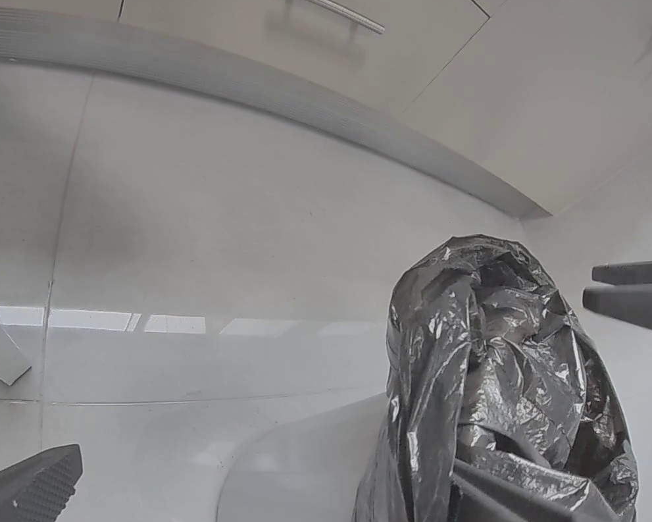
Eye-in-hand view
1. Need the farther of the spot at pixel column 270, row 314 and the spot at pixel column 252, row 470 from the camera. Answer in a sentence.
Between the spot at pixel column 270, row 314 and the spot at pixel column 252, row 470, the greater distance from the camera belongs to the spot at pixel column 270, row 314.
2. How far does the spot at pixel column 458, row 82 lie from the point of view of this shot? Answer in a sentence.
The range from the camera to the spot at pixel column 458, row 82 is 21.4 inches.
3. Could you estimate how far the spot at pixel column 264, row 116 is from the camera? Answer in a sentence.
The z-distance from the camera to the spot at pixel column 264, row 116 is 22.3 inches.
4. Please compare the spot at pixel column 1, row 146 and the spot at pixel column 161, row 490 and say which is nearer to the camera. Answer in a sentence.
From the camera's viewpoint, the closer of the spot at pixel column 1, row 146 and the spot at pixel column 161, row 490 is the spot at pixel column 161, row 490.
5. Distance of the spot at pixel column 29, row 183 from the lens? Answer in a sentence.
The camera sees the spot at pixel column 29, row 183 at a depth of 10.5 inches.
